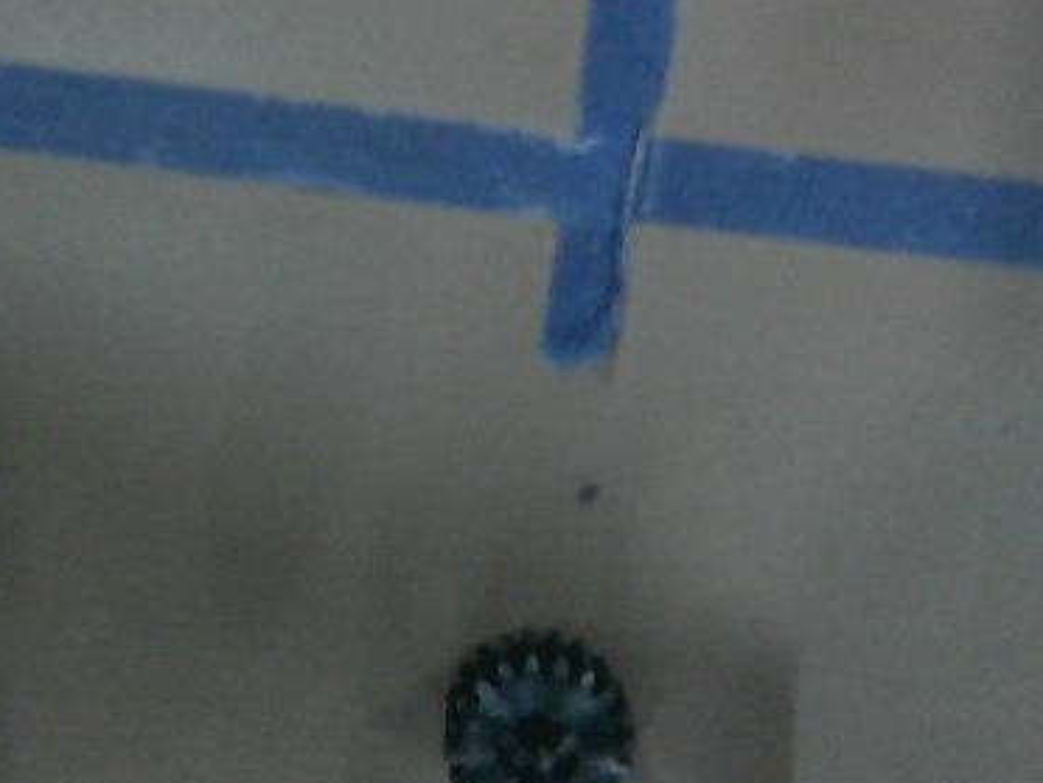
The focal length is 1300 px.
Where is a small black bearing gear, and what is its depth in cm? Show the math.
Location: (539, 733)
Edges: (447, 733), (632, 733)
Apparent size = 632 − 447 = 185 px
Physical size ≈ 2.2 cm
Depth = focal length × physical size ÷ apparent size = 1300 × 2.2 ÷ 185 = 15.5 cm
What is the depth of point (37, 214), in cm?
15.0
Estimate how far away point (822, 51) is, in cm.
14.5
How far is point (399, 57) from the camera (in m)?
0.15
